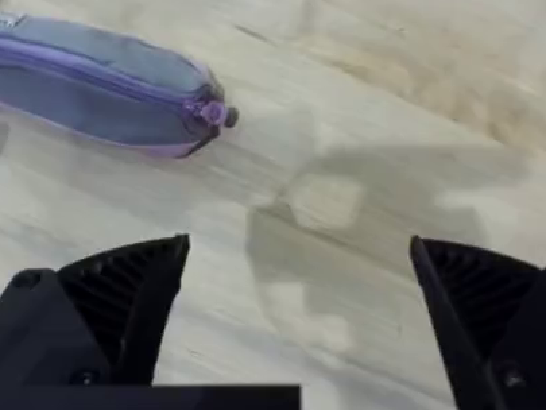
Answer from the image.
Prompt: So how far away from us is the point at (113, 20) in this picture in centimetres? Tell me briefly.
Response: Looks like 42.3 centimetres.

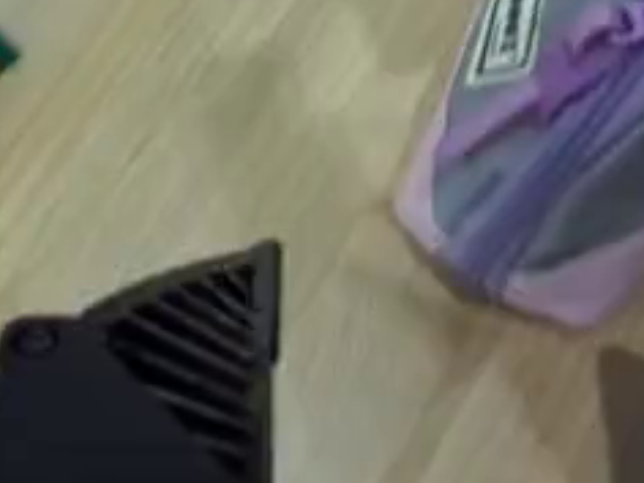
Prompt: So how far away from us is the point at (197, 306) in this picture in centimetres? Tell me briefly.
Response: Looks like 17.6 centimetres.

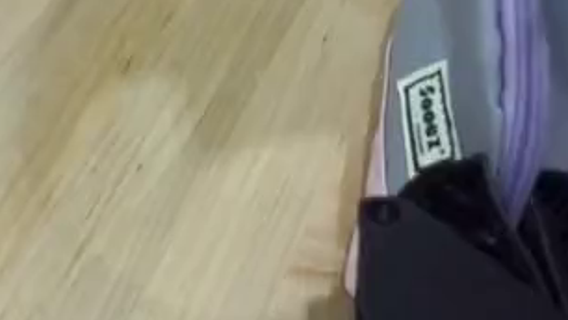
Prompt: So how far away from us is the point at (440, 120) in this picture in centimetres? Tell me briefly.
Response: Looks like 20.7 centimetres.

